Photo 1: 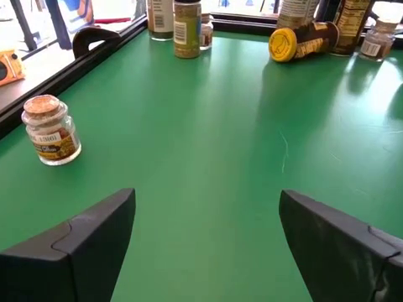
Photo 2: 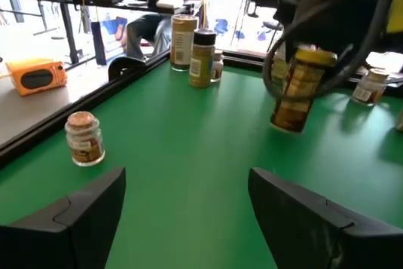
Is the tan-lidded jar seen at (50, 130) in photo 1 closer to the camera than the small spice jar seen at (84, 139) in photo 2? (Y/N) Y
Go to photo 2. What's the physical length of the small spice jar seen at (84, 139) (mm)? 67mm
